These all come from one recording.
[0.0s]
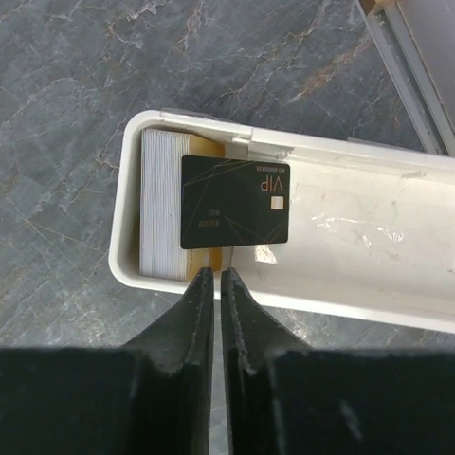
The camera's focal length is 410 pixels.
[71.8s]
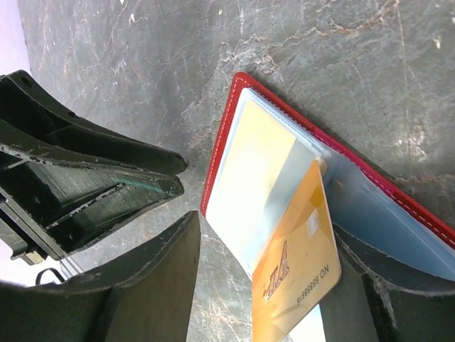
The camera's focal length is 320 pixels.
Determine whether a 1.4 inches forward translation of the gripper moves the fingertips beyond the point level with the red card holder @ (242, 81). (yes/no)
No
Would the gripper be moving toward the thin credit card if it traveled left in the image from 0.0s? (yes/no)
No
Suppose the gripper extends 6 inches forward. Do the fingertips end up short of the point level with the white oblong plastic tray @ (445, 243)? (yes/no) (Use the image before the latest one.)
No
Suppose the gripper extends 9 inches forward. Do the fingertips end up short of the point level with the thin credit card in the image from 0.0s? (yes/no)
No
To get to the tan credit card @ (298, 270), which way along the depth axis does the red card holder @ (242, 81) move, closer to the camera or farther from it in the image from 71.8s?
closer
